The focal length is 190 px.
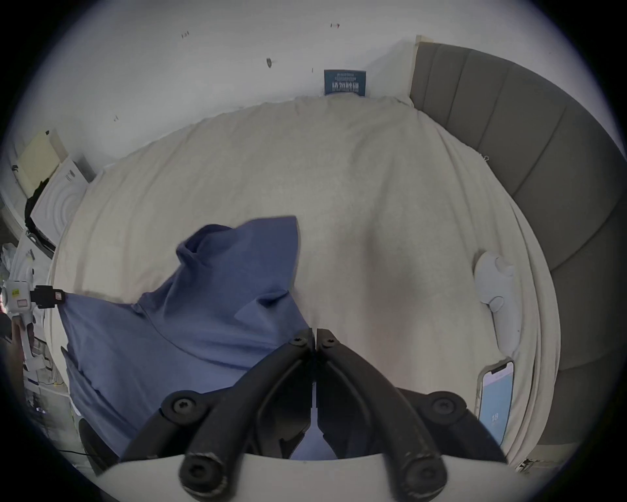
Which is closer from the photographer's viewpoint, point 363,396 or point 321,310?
point 363,396

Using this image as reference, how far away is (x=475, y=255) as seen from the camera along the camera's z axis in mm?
186

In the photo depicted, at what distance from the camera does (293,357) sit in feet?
0.252

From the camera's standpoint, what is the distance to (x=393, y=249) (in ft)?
0.672

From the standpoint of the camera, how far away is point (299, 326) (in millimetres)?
174

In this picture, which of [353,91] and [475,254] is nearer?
[475,254]

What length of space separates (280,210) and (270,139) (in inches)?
9.04

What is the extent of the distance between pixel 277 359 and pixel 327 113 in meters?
0.568

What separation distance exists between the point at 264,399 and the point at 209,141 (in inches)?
22.71

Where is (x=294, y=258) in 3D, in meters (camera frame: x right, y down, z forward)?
(-0.021, 0.008, 0.210)

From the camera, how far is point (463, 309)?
16.2 centimetres

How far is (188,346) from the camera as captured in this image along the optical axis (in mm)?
167

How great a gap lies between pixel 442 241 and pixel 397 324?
124mm

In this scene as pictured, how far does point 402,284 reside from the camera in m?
0.185

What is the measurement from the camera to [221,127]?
0.460m

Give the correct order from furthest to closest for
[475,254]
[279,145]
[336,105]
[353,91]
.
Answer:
1. [353,91]
2. [336,105]
3. [279,145]
4. [475,254]

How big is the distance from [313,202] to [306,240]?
0.203 feet

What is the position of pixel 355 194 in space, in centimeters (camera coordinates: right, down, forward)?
(5.9, -7.9, 24.8)

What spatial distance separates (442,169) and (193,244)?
424 millimetres

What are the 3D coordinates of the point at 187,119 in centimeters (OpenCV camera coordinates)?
(-63.0, -66.1, 63.5)

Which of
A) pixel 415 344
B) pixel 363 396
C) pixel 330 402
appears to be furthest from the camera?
pixel 415 344

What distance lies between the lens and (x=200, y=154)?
0.375 metres

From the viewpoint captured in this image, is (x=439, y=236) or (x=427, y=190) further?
(x=427, y=190)
